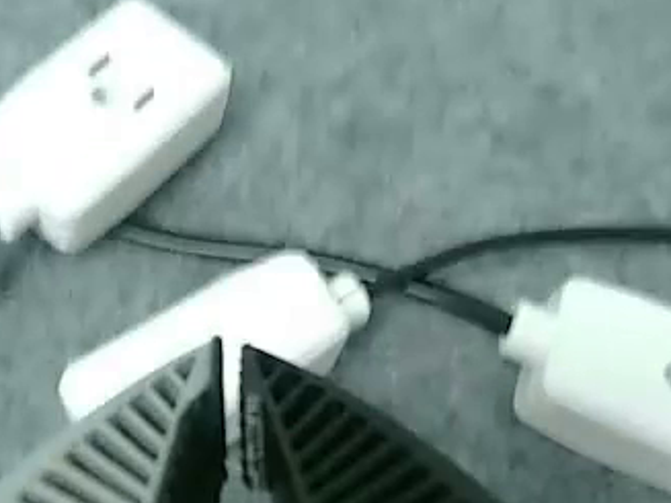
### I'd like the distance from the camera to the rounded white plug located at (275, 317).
The depth is 13.9 centimetres.

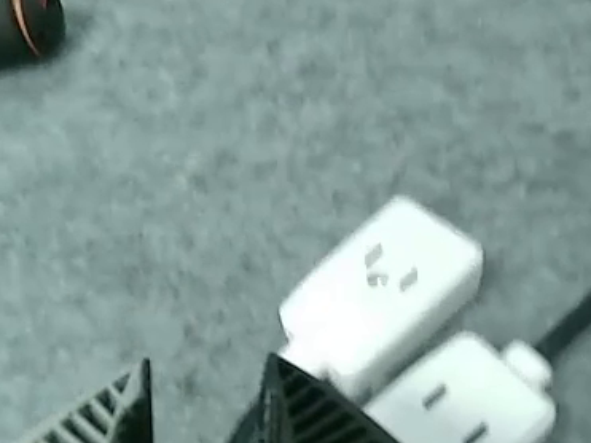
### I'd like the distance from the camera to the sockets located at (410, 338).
The depth is 16.5 centimetres.

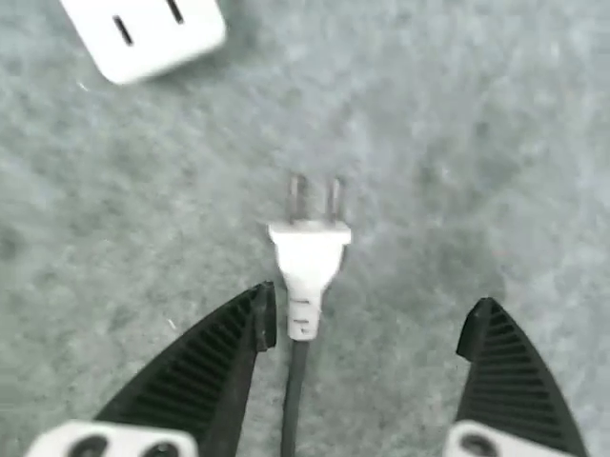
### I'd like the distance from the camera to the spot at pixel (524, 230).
The depth is 15.7 centimetres.

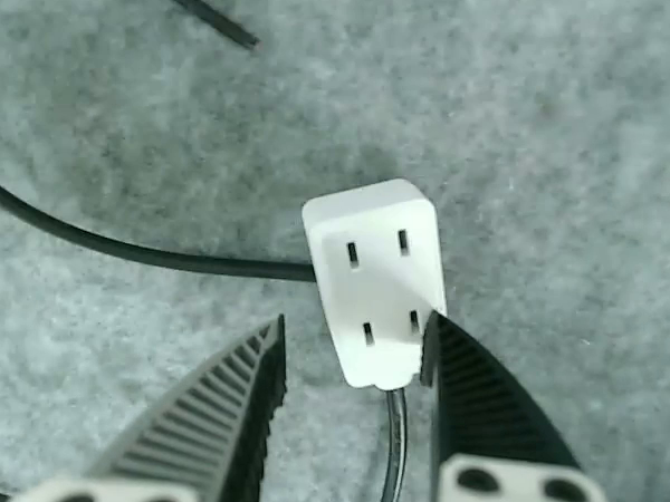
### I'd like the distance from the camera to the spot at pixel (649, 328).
The depth is 13.7 centimetres.

